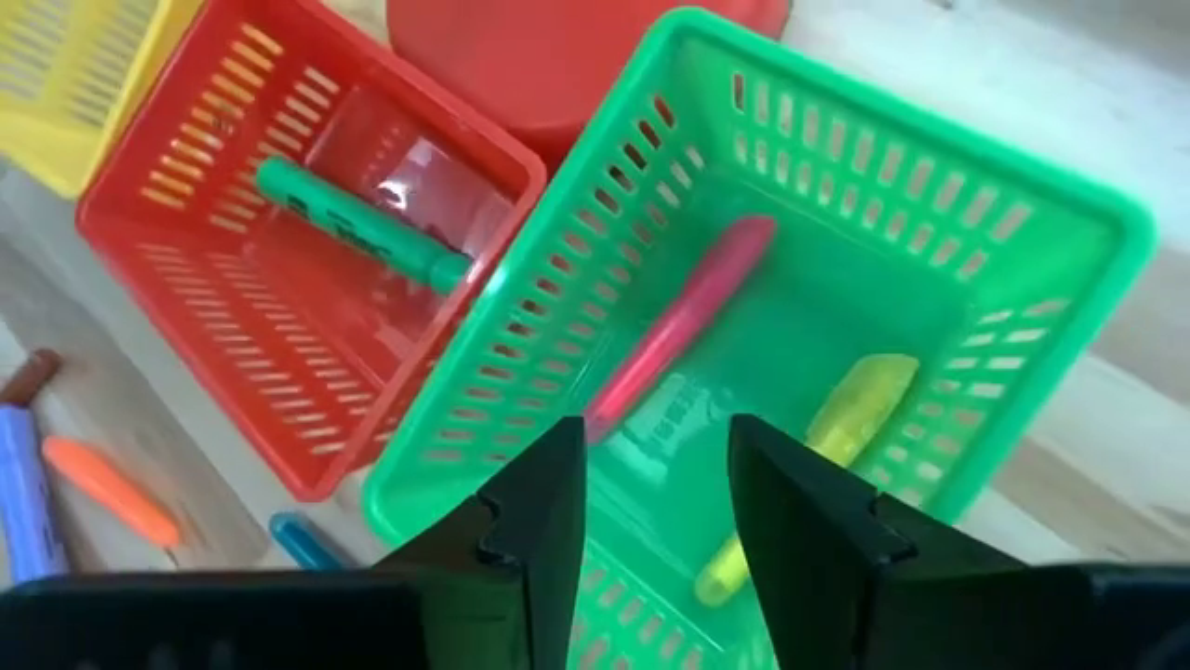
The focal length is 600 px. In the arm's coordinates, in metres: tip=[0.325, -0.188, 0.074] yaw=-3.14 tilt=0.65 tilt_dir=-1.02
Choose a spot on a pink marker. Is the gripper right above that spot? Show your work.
Pink marker: pixel (679, 326)
Going straight down, the gripper lands at: (738, 439)
Error right in the picture ~ -0.014 m
Error up in the picture ~ 0.034 m
Picture right, in the arm's axes = (cos(yaw), sin(yaw)) = (cos(-3.14), sin(-3.14)) = (-1.000, -0.002)
Picture up, in the arm's axes = (-sin(yaw), cos(yaw)) = (0.002, -1.000)
Move = error right * picture right + error up * picture up = -0.014 * (-1.000, -0.002) + 0.034 * (0.002, -1.000) = (0.014, -0.034) m
Target = tip + move = (0.325, -0.188) + (0.014, -0.034) = (0.339, -0.222) m
Length of the move = sqrt(0.014**2 + (-0.034)**2) = 0.037 m
Lined up (within 0.02 m)? 0.037 >= 0.02, so no
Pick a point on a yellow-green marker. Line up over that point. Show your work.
Yellow-green marker: pixel (839, 438)
Going straight down, the gripper lands at: (738, 439)
Error right in the picture ~ 0.029 m
Error up in the picture ~ 0.001 m
Picture right, in the arm's axes = (cos(yaw), sin(yaw)) = (cos(-3.14), sin(-3.14)) = (-1.000, -0.002)
Picture up, in the arm's axes = (-sin(yaw), cos(yaw)) = (0.002, -1.000)
Move = error right * picture right + error up * picture up = 0.029 * (-1.000, -0.002) + 0.001 * (0.002, -1.000) = (-0.029, -0.001) m
Target = tip + move = (0.325, -0.188) + (-0.029, -0.001) = (0.296, -0.189) m
Length of the move = sqrt((-0.029)**2 + (-0.001)**2) = 0.029 m
Lined up before the move (within 0.02 m)? 0.029 >= 0.02, so no
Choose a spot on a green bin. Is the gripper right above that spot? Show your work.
Green bin: pixel (1042, 187)
Going straight down, the gripper lands at: (738, 439)
Error right in the picture ~ 0.069 m
Error up in the picture ~ 0.047 m
Picture right, in the arm's axes = (cos(yaw), sin(yaw)) = (cos(-3.14), sin(-3.14)) = (-1.000, -0.002)
Picture up, in the arm's axes = (-sin(yaw), cos(yaw)) = (0.002, -1.000)
Move = error right * picture right + error up * picture up = 0.069 * (-1.000, -0.002) + 0.047 * (0.002, -1.000) = (-0.069, -0.047) m
Target = tip + move = (0.325, -0.188) + (-0.069, -0.047) = (0.256, -0.235) m
Length of the move = sqrt((-0.069)**2 + (-0.047)**2) = 0.083 m
Lined up (within 0.02 m)? 0.083 >= 0.02, so no
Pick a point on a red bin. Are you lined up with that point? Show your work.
Red bin: pixel (177, 177)
Going straight down, the gripper lands at: (738, 439)
Error right in the picture ~ -0.199 m
Error up in the picture ~ 0.097 m
Picture right, in the arm's axes = (cos(yaw), sin(yaw)) = (cos(-3.14), sin(-3.14)) = (-1.000, -0.002)
Picture up, in the arm's axes = (-sin(yaw), cos(yaw)) = (0.002, -1.000)
Move = error right * picture right + error up * picture up = -0.199 * (-1.000, -0.002) + 0.097 * (0.002, -1.000) = (0.199, -0.097) m
Target = tip + move = (0.325, -0.188) + (0.199, -0.097) = (0.524, -0.285) m
Length of the move = sqrt(0.199**2 + (-0.097)**2) = 0.221 m
Lined up (within 0.02 m)? 0.221 >= 0.02, so no
